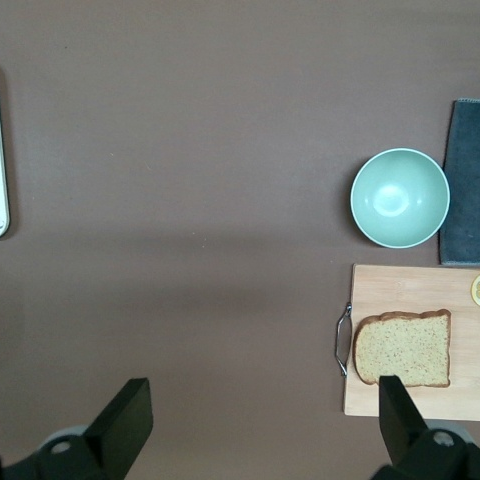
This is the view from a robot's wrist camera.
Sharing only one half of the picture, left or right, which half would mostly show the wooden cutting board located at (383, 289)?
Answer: Right.
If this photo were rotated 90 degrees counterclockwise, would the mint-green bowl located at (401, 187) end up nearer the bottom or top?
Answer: Top.
